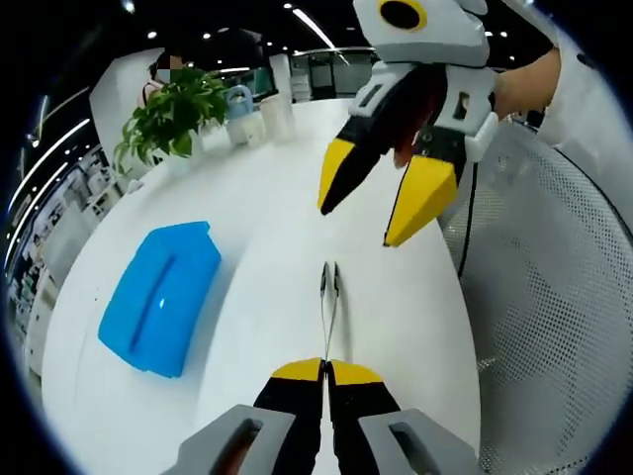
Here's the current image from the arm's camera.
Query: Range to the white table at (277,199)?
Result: approximately 30.9 cm
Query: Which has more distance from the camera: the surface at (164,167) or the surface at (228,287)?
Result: the surface at (164,167)
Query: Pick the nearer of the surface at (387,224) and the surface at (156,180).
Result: the surface at (387,224)
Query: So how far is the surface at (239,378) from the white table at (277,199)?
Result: approximately 25.3 cm
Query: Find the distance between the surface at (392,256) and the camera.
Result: approximately 21.4 cm
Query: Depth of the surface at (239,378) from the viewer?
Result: approximately 14.4 cm
